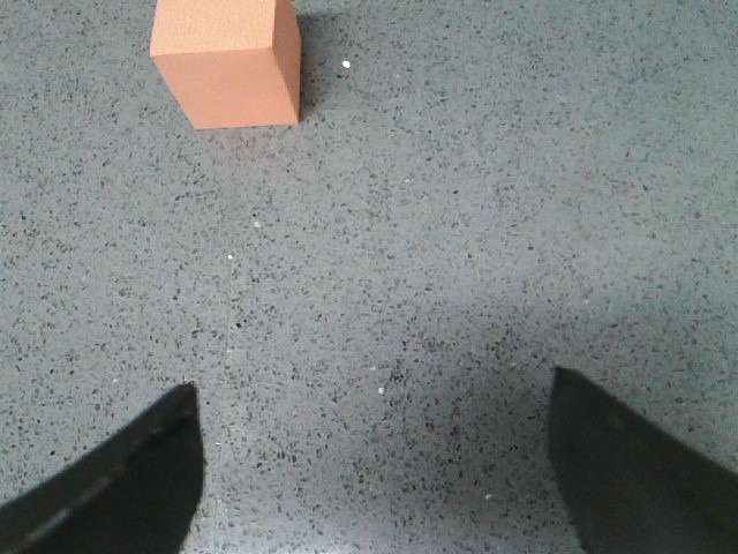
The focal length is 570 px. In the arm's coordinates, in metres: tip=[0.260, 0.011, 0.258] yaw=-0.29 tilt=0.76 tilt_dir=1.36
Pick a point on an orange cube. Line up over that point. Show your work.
Orange cube: at (226, 54)
Where the gripper would land: (407, 465)
Gap right in the picture ~ -0.075 m
Gap up in the picture ~ 0.183 m
Picture right, in the arm's axes = (cos(yaw), sin(yaw)) = (cos(-0.29), sin(-0.29)) = (0.958, -0.286)
Picture up, in the arm's axes = (-sin(yaw), cos(yaw)) = (0.286, 0.958)
Move = gap right * picture right + gap up * picture up = -0.075 * (0.958, -0.286) + 0.183 * (0.286, 0.958) = (-0.020, 0.197) m
Target = tip + move = (0.260, 0.011) + (-0.020, 0.197) = (0.240, 0.208) m
Distance to move = sqrt((-0.020)**2 + 0.197**2) = 0.198 m
Lined up to begin with (within 0.02 m)? 0.198 >= 0.02, so no
